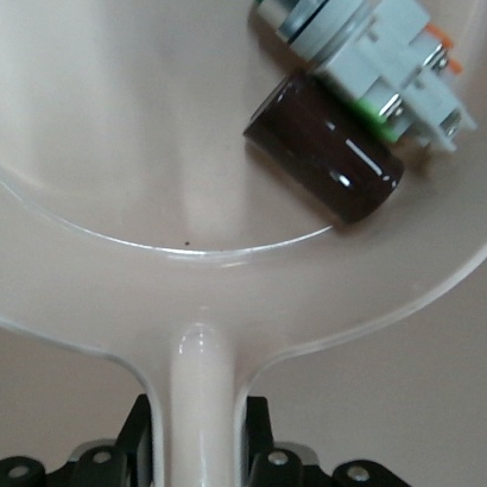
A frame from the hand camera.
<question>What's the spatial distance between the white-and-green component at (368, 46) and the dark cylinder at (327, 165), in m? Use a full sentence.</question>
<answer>The Euclidean distance from the white-and-green component at (368, 46) to the dark cylinder at (327, 165) measures 0.043 metres.</answer>
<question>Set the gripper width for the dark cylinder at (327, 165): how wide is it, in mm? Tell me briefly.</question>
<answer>In reality, the dark cylinder at (327, 165) is 31 millimetres wide.</answer>
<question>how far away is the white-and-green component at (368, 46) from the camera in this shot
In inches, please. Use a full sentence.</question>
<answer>In camera coordinates, the white-and-green component at (368, 46) has a depth of 6.4 inches.</answer>
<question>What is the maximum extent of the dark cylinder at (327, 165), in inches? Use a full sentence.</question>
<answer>In real life, the dark cylinder at (327, 165) is about 2.3 inches long.</answer>
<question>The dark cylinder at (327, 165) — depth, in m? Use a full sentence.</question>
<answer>The dark cylinder at (327, 165) lies at roughly 0.173 metres from the camera.</answer>
